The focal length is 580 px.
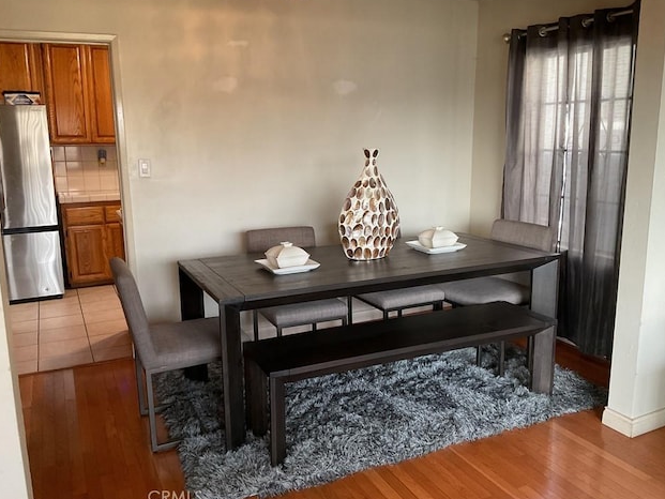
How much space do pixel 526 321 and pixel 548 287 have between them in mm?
411

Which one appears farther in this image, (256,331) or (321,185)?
(321,185)

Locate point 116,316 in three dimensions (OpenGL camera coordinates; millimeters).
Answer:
(-1733, -536, -4605)

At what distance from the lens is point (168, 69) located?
3441 mm

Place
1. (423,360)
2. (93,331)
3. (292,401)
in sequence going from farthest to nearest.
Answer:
(93,331), (423,360), (292,401)

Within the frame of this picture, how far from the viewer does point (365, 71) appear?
4028 millimetres

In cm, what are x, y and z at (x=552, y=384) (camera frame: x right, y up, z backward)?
(114, -70, -300)

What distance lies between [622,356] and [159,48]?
2.98m

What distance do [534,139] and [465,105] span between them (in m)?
0.82

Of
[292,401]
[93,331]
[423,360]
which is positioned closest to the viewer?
[292,401]

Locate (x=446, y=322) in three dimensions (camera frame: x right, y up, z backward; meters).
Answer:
(0.57, -0.37, -2.91)

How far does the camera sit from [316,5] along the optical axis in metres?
3.78

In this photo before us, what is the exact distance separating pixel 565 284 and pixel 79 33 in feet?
10.6

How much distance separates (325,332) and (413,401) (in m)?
0.61

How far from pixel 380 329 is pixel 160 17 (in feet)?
7.28

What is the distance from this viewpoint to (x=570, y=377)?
3.22m

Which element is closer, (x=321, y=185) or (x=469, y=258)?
(x=469, y=258)

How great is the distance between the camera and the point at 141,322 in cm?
242

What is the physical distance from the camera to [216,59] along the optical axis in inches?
140

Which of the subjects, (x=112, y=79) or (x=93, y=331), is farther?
(x=93, y=331)

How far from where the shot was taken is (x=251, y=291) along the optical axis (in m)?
2.41

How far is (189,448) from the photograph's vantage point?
250 centimetres

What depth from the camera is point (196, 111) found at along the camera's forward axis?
3.56 metres
